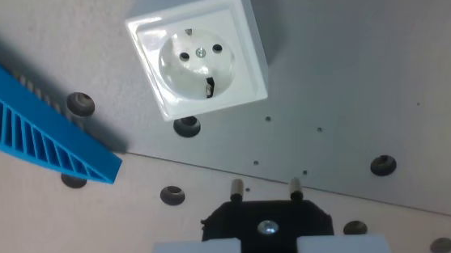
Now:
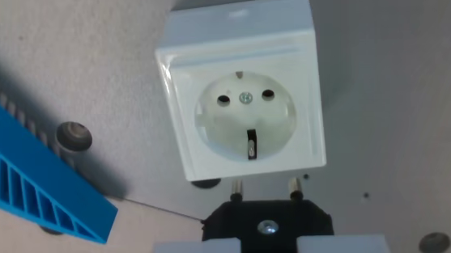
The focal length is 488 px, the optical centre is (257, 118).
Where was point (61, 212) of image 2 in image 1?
[75, 160]
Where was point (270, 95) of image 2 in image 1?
[219, 49]
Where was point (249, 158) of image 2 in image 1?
[207, 96]
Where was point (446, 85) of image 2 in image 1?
[365, 29]
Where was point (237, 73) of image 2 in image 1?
[186, 31]
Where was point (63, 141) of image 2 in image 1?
[73, 109]
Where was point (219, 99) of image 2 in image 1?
[181, 55]
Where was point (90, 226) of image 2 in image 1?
[99, 170]
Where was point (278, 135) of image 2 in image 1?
[227, 77]
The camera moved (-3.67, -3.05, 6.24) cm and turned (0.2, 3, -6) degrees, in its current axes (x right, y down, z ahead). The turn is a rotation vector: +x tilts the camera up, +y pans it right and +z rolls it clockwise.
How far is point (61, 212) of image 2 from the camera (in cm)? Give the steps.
Match in image 1: (75, 160)
Lens distortion: small
Without the rotation = (75, 160) rotated by (-0.2, -3, 6) degrees = (42, 142)
Disparity in y = 142 - 212 = -70 px
Pixels from centre = 142 - 118 = 24 px
Depth = (focal length * move down - pixels from centre * move ahead) / disparity = (488 * (-3.05) - 24 * 6.24) / (-70) = (-1488.4 - 149.76) / (-70) = -1638.16 / (-70) = 23.4 cm
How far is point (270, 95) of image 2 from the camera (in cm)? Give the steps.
Match in image 1: (219, 49)
Lens distortion: small
Without the rotation = (219, 49) rotated by (-0.2, -3, 6) degrees = (201, 45)
Disparity in x = 201 - 270 = -69 px
Pixels from centre = 201 - 257 = -56 px
Depth = (focal length * move right - pixels from centre * move ahead) / disparity = (488 * (-3.67) - (-56) * 6.24) / (-69) = (-1790.96 - (-349.44)) / (-69) = -1441.52 / (-69) = 20.9 cm
